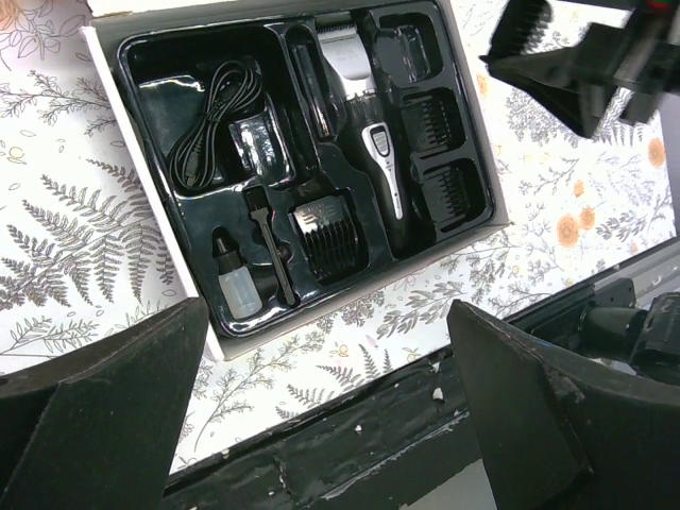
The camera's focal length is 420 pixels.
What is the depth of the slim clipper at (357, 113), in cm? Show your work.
Actual size ≈ 17.9 cm
Endpoints: (333, 26), (397, 252)
Size in the image = √((397 − 333)² + (252 − 26)²) = 235 px
Depth = focal length × actual size ÷ size in the image = 420 × 17.9 ÷ 235 = 32.0 cm
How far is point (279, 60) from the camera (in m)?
0.287
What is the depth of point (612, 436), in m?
0.065
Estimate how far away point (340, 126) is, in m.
0.306
